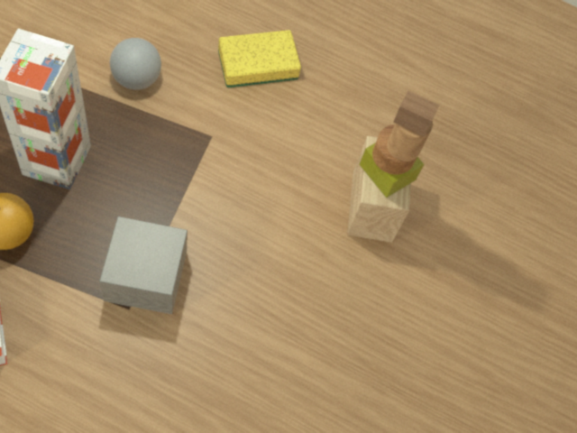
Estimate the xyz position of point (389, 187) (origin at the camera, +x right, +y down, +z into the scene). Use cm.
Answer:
(11.5, -3.3, 96.0)

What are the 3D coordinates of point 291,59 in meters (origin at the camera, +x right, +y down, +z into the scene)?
(0.004, -0.211, 1.128)

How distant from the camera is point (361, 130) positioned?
1.126 metres

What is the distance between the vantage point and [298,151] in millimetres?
1099

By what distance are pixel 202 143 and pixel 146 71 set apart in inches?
4.56

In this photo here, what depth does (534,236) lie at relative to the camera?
1084 mm

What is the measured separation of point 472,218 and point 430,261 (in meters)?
0.087

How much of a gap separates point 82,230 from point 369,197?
0.348m

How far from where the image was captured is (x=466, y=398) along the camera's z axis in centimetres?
97.6

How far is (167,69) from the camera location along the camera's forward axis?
44.54 inches

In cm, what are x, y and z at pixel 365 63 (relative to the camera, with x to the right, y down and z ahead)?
(10.8, -21.4, 117.7)

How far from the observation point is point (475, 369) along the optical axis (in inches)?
39.11

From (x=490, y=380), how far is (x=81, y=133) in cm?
56.9

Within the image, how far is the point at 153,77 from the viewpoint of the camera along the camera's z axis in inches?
42.48

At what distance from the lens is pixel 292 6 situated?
1.207m

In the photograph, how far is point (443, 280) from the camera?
40.95 inches
